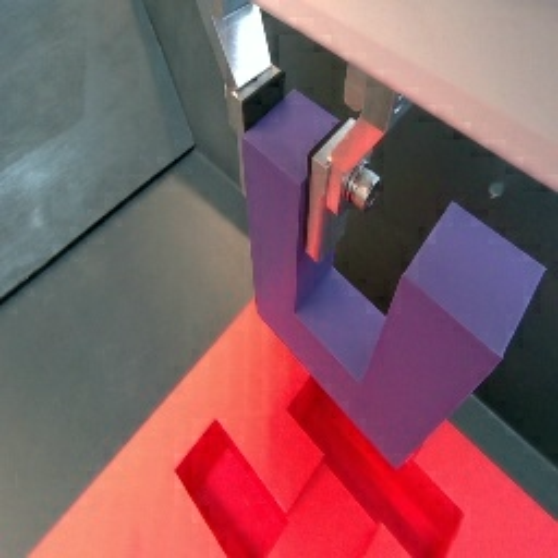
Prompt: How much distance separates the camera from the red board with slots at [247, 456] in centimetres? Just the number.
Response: 20.8

